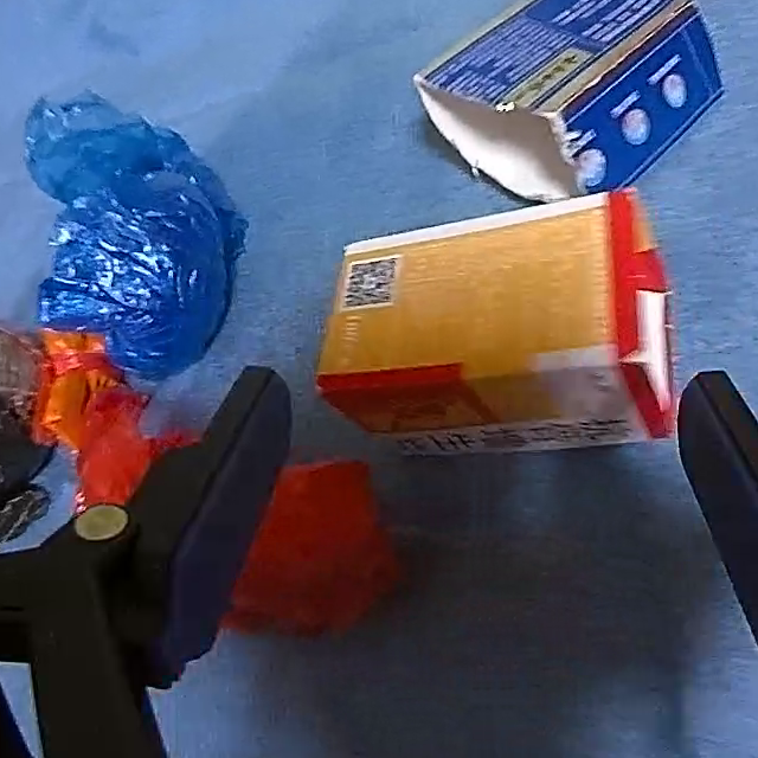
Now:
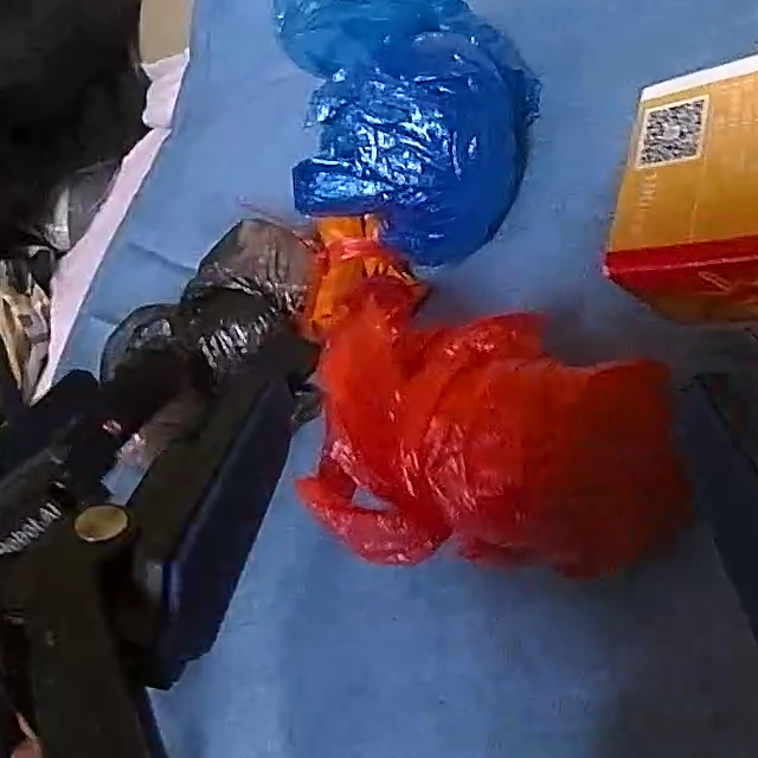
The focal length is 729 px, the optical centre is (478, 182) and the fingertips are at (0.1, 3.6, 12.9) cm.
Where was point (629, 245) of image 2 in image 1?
[337, 370]
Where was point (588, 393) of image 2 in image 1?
[311, 486]
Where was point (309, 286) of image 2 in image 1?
[37, 392]
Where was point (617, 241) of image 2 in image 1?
[327, 366]
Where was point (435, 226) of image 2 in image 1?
[157, 345]
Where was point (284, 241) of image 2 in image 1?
[13, 348]
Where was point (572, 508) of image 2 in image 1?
[304, 581]
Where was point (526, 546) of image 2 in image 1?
[264, 612]
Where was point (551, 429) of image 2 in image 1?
[284, 514]
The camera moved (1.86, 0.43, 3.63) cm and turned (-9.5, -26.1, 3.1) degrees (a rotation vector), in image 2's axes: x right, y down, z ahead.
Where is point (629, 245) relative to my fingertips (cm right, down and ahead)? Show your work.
Same point in image 1: (337, 370)
Lens distortion: too large to triangulate
Depth: about 13.6 cm
Right of the camera = (x - centre x) * depth / focal length = (629 - 478) * 13.6 / 729 = 2.8 cm
Down from the camera = (y - centre y) * depth / focal length = (245 - 182) * 13.6 / 729 = 1.2 cm
Offset = (right, down, depth) - fingertips = (2.8, 1.2, 13.6) - (0.1, 3.6, 12.9) = (2.7, -2.4, 0.7) cm
Between the fingers? no
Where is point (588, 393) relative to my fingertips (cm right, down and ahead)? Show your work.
Same point in image 1: (311, 486)
Lens distortion: too large to triangulate
Depth: about 12.9 cm
Right of the camera: about 2.0 cm
Down from the camera: about 3.9 cm
Offset = (right, down, depth) - fingertips = (2.0, 3.9, 12.9) - (0.1, 3.6, 12.9) = (1.9, 0.3, 0.0) cm
Between the fingers? yes
